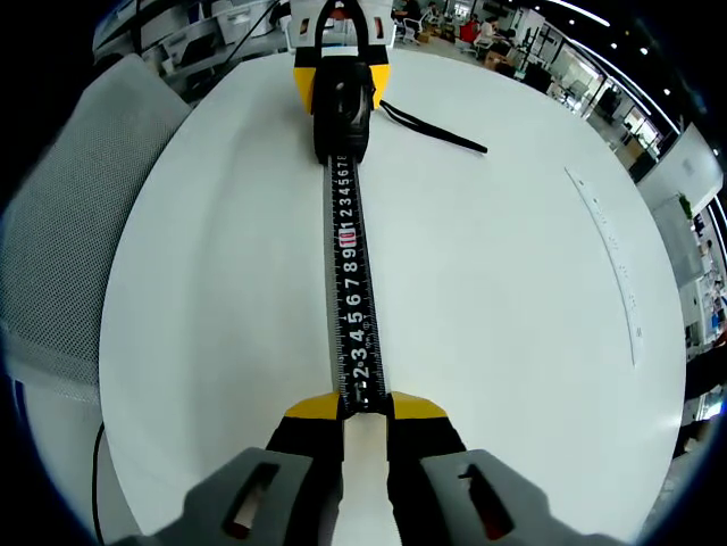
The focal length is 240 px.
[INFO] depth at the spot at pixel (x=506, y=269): 16 centimeters.
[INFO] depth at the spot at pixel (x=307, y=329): 14 centimeters.
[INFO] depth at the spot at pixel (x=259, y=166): 18 centimeters.
